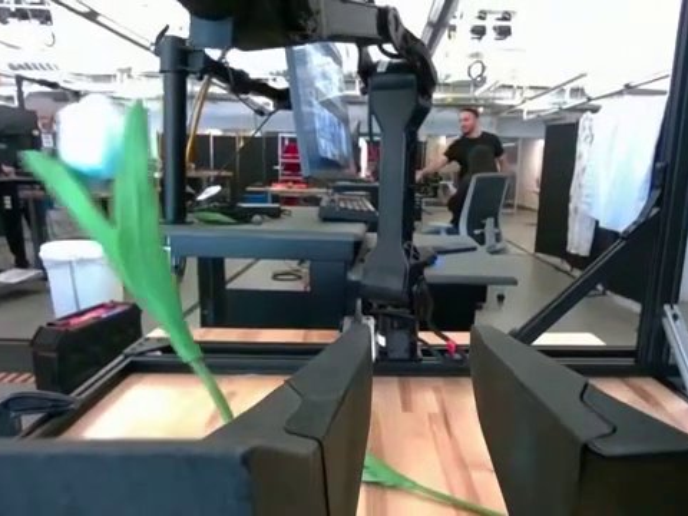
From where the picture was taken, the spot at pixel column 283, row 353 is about 0.67 m away.
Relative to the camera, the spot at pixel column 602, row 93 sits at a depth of 4.69 m.
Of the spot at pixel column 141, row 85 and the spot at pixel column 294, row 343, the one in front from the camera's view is the spot at pixel column 294, row 343.
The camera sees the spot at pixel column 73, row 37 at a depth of 4.74 m.
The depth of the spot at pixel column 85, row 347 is 2.12 m.
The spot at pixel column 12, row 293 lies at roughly 3.87 m from the camera.
